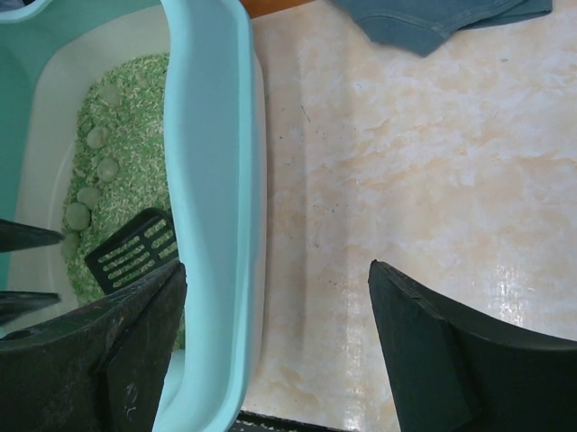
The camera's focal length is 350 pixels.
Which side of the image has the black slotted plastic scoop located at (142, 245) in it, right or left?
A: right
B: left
B
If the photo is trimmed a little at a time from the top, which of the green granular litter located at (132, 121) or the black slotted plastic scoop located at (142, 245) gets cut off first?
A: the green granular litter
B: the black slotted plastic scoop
A
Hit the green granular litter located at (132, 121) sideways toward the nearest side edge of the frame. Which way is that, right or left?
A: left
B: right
A
